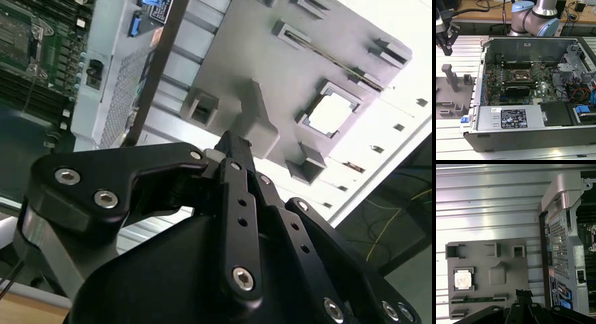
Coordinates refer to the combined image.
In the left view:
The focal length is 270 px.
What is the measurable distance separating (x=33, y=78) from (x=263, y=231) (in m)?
0.365

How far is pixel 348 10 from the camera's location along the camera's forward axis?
292 mm

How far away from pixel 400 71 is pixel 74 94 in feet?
1.353

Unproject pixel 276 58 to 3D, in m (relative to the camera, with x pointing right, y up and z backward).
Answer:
(0.074, 0.124, -0.321)

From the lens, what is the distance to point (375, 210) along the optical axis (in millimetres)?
1487

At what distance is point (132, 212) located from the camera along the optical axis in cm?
9.8

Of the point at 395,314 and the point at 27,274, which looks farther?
the point at 27,274

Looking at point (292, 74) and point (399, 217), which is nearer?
point (292, 74)

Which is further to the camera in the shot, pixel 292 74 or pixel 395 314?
pixel 292 74

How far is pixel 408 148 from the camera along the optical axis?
38.3 cm

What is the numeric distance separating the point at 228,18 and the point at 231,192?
10.63 inches

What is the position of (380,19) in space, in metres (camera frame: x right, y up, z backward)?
(0.185, 0.159, -0.297)

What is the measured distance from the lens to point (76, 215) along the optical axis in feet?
0.213

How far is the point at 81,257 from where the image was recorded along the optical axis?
2.55 inches

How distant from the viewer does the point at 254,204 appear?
96 mm

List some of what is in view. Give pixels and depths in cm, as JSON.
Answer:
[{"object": "cpu", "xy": [335, 113], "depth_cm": 33.8}]

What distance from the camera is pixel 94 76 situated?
0.179 meters

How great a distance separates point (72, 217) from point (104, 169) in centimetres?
1.9
